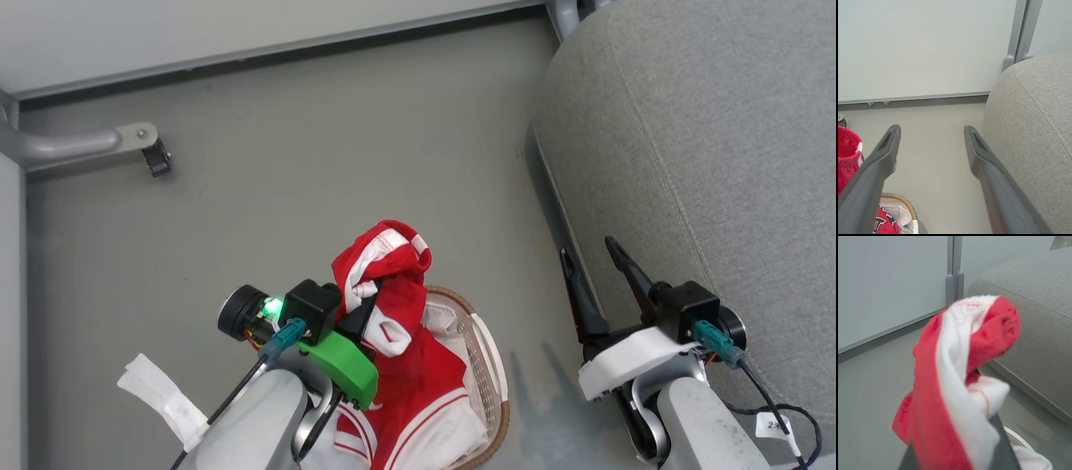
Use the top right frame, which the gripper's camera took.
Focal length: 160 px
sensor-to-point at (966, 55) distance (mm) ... 634
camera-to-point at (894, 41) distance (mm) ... 570
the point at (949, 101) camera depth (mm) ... 827
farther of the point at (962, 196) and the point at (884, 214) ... point at (962, 196)
